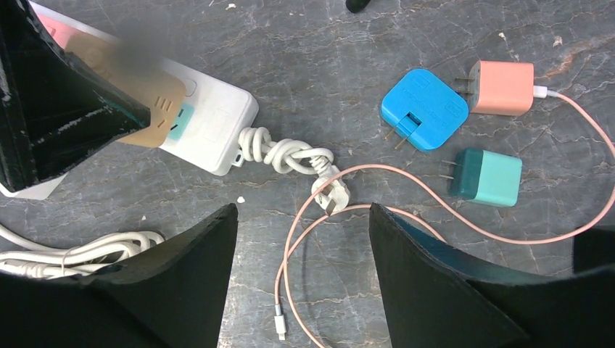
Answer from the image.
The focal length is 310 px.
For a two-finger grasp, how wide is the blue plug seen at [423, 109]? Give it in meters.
I'd put it at 0.064 meters.
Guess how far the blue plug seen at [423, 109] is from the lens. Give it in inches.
Looks like 10.6 inches.
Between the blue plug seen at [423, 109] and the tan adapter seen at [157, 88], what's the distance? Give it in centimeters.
roughly 21.2 centimeters
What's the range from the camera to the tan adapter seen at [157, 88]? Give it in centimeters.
Roughly 21.5 centimeters.
